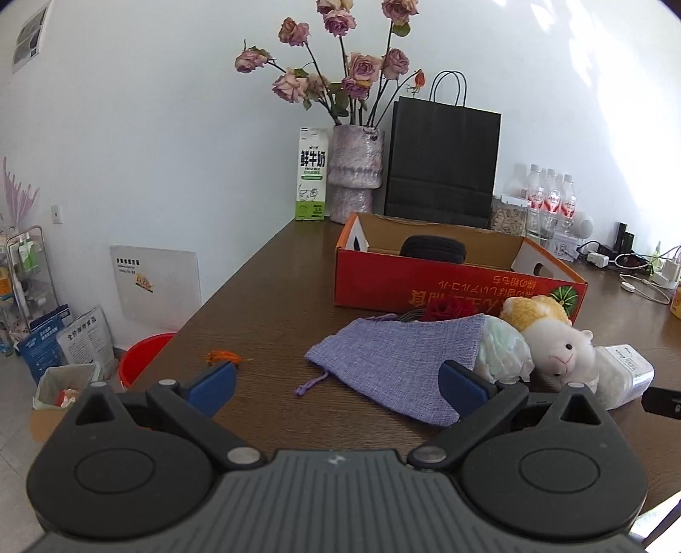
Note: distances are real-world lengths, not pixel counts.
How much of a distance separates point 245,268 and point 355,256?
205mm

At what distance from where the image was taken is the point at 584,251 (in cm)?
75.7

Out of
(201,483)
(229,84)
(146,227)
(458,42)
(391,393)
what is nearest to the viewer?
(201,483)

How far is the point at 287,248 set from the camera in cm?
56.5

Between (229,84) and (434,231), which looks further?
(229,84)

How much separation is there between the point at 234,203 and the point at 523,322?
829 millimetres

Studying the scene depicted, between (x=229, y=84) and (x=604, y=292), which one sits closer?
(x=604, y=292)

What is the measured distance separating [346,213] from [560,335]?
1.922 feet

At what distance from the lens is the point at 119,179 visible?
0.888 meters

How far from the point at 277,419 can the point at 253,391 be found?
0.036 meters

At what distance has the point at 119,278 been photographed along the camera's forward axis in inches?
40.99

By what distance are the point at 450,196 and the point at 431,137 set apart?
0.146 meters

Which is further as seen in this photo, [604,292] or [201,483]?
[604,292]

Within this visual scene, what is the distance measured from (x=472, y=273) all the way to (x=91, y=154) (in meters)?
1.294

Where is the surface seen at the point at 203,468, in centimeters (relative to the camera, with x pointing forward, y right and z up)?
(5.1, -2.7, -3.7)

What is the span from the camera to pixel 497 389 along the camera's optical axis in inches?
3.80

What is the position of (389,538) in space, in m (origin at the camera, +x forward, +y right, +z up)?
(0.037, 0.008, -0.039)

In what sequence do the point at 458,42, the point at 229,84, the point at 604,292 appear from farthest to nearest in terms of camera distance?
the point at 229,84 > the point at 458,42 > the point at 604,292

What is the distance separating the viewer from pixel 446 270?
33.2 centimetres

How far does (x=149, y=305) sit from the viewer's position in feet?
3.504

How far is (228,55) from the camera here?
70.6 cm

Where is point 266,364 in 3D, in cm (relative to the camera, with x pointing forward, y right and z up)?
(27.2, -6.3, -7.1)

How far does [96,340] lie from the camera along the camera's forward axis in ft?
3.546
